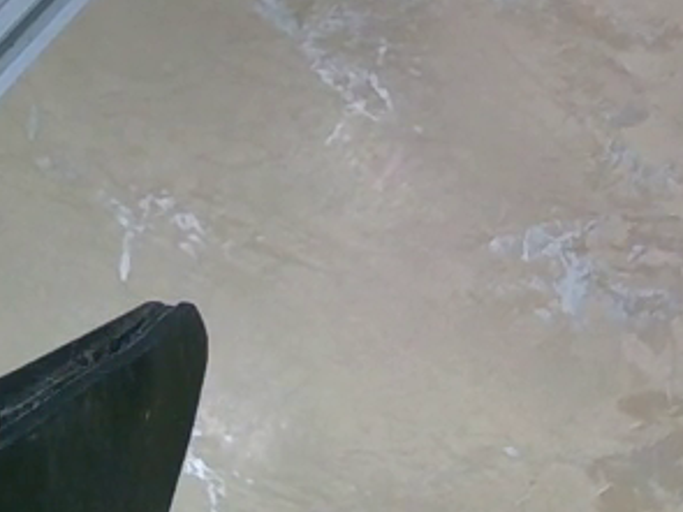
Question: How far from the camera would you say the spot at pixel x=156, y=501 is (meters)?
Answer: 0.141m

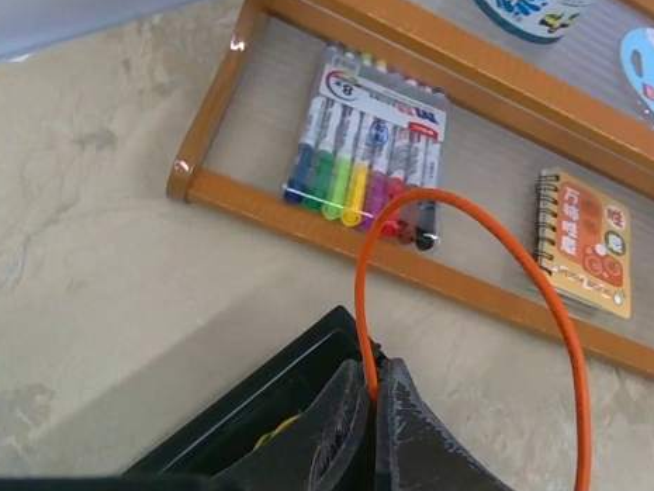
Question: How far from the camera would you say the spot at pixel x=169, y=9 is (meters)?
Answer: 0.444m

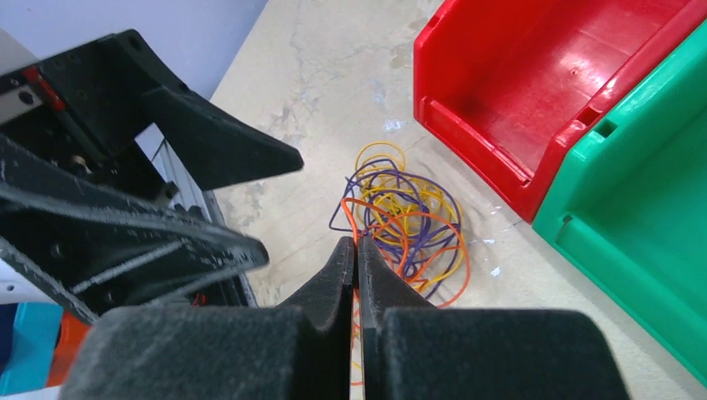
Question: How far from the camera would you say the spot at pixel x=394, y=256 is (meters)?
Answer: 0.297m

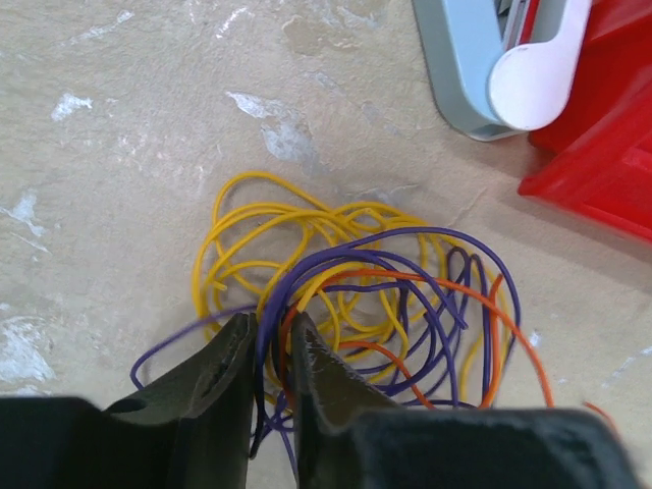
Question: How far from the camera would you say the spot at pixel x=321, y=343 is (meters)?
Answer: 0.110m

